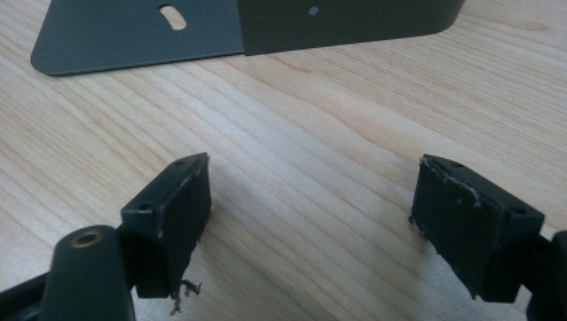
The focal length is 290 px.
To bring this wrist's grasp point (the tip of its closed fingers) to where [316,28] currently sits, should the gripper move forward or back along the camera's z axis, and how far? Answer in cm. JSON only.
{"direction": "forward", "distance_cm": 2.2}

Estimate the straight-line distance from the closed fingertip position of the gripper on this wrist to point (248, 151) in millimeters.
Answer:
25

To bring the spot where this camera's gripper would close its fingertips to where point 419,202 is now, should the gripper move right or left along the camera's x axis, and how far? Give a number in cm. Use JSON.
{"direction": "right", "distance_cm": 3.5}

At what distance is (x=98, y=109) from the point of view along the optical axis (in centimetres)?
12.7

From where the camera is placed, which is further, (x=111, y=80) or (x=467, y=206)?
(x=111, y=80)

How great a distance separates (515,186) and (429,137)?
0.114ft

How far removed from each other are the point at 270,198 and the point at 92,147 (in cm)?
7.6

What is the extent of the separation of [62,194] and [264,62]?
0.328 feet

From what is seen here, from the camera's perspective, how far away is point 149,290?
6.1 cm

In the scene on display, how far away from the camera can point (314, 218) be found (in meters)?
0.103

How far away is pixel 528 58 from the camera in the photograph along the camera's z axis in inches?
5.50

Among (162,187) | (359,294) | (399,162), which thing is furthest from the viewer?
(399,162)

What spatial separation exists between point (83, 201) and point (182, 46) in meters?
0.084

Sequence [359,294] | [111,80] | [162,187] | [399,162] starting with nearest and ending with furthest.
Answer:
1. [162,187]
2. [359,294]
3. [399,162]
4. [111,80]

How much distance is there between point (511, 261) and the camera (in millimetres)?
58

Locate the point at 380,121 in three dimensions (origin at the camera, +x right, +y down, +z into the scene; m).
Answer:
(0.041, -0.017, 0.123)

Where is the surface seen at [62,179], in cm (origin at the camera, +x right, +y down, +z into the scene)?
(-8.5, 0.8, 11.1)

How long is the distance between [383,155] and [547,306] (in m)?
0.068

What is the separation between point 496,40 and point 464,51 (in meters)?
0.020

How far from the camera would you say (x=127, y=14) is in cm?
15.6

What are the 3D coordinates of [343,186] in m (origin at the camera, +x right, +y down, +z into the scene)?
(0.022, 0.010, 0.109)

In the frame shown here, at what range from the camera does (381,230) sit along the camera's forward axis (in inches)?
3.96

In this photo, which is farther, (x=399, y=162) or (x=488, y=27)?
(x=488, y=27)

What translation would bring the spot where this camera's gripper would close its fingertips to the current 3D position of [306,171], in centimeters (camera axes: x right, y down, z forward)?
(0.0, -0.2, -0.1)

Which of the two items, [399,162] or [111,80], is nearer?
[399,162]

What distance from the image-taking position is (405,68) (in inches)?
5.40

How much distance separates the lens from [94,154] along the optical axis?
0.116 metres
